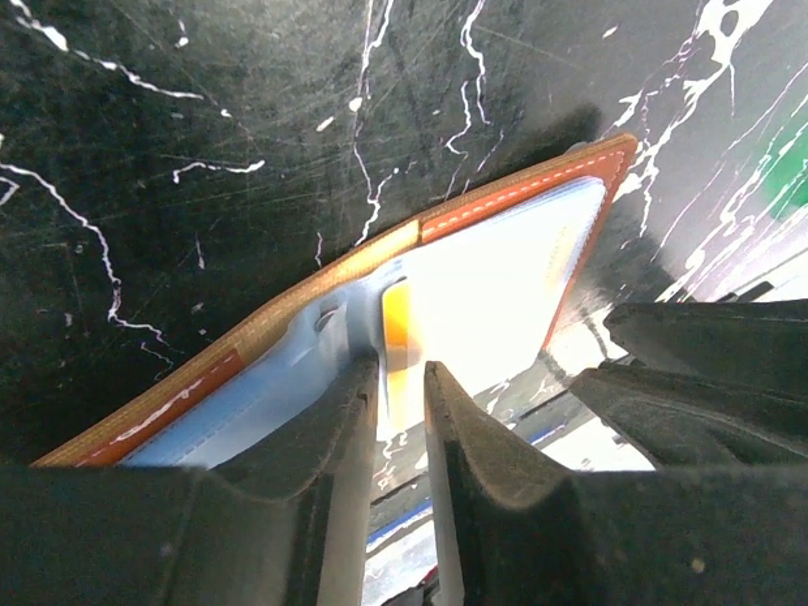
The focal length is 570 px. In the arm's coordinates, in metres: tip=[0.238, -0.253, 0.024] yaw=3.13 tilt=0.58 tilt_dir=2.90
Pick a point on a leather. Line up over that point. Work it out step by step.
Leather: at (601, 159)
Where the gripper would land: (395, 364)
Gap right in the picture ~ 0.056 m
Gap up in the picture ~ 0.045 m
Picture right, in the arm's axes = (cos(yaw), sin(yaw)) = (cos(3.13), sin(3.13)) = (-1.000, 0.012)
Picture up, in the arm's axes = (-sin(yaw), cos(yaw)) = (-0.012, -1.000)
Move = gap right * picture right + gap up * picture up = 0.056 * (-1.000, 0.012) + 0.045 * (-0.012, -1.000) = (-0.057, -0.044) m
Target = tip + move = (0.238, -0.253) + (-0.057, -0.044) = (0.181, -0.297) m
Distance to move = sqrt((-0.057)**2 + (-0.044)**2) = 0.072 m
Lined up before moving (within 0.02 m)? 0.072 >= 0.02, so no
